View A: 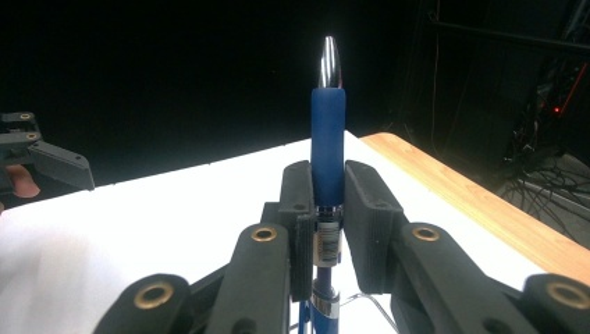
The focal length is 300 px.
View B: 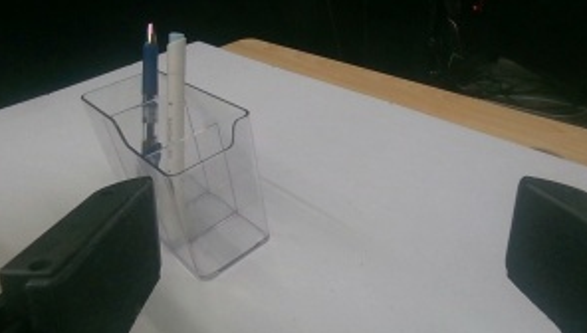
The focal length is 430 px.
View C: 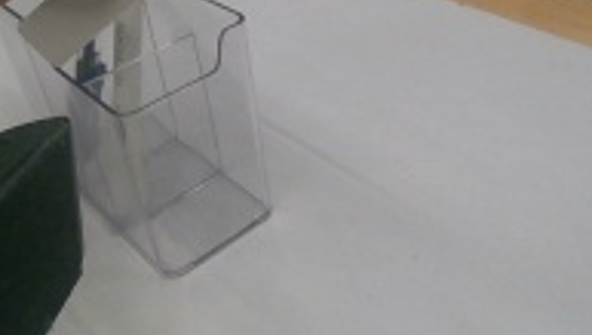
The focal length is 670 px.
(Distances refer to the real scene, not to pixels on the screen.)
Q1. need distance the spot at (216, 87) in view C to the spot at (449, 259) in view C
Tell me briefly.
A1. Straight line: 12.1 centimeters.

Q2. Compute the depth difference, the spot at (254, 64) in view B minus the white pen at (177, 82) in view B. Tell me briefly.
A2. 32.2 centimeters behind.

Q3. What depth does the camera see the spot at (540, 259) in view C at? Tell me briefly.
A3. Estimated at 28.2 centimeters.

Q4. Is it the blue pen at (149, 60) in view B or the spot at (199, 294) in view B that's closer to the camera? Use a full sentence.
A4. It looks like the spot at (199, 294) in view B is nearer.

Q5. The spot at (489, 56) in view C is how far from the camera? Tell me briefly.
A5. Looks like 40.7 centimeters.

